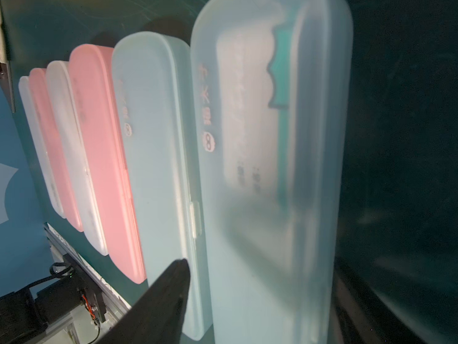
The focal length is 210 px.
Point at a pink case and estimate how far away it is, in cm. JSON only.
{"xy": [89, 61], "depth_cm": 16.6}
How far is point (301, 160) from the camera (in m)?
0.071
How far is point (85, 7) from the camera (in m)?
0.186
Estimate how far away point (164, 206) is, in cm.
14.9
